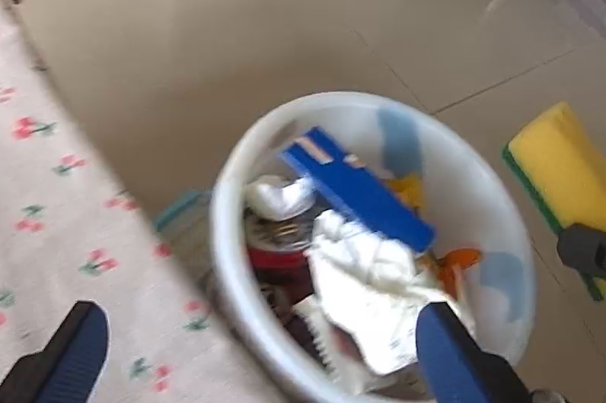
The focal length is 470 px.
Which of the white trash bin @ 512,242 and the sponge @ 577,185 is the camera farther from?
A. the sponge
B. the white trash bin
B
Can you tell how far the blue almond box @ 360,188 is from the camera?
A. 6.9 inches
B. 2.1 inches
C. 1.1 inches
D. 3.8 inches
A
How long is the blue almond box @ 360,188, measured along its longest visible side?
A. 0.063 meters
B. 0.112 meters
A
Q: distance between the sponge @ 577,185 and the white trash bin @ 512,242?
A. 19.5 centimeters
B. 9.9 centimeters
B
